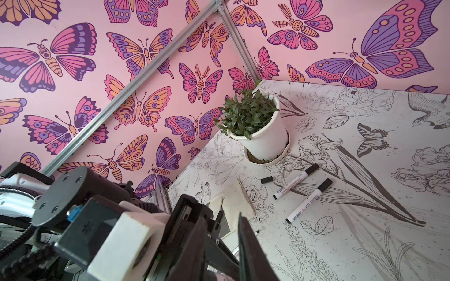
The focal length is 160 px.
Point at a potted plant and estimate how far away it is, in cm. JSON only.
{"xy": [252, 123], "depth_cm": 43.2}
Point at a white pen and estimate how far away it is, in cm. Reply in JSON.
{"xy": [314, 167], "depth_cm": 40.8}
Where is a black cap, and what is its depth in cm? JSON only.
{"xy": [328, 182], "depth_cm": 37.1}
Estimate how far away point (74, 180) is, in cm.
15.8
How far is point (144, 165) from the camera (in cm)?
74.5
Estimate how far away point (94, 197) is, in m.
0.099
